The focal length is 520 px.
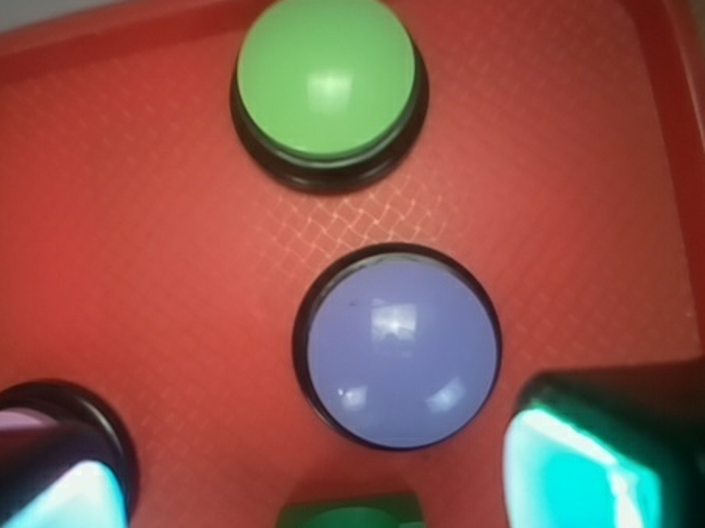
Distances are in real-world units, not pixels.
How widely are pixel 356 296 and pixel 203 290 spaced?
0.078m

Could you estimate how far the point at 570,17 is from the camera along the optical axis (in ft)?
0.772

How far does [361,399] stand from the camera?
19.4 centimetres

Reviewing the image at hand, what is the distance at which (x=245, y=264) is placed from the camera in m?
0.232

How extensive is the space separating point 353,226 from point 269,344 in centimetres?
6.5

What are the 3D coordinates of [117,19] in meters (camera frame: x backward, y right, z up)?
(-0.227, -0.108, 0.114)

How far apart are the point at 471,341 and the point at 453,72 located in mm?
122

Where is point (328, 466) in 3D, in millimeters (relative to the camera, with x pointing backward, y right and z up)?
(-226, -10, -90)

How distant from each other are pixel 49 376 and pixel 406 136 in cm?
19.8

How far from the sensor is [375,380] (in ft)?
0.634

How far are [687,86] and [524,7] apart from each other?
7.8 cm

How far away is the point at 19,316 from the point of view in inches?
9.16

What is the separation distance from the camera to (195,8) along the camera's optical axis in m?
0.224

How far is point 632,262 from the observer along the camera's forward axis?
0.229m

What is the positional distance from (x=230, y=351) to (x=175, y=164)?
0.091 m

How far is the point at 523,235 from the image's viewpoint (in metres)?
0.230

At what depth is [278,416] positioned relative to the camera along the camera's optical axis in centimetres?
22.7

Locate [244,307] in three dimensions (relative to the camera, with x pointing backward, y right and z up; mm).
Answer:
(-231, -49, -20)
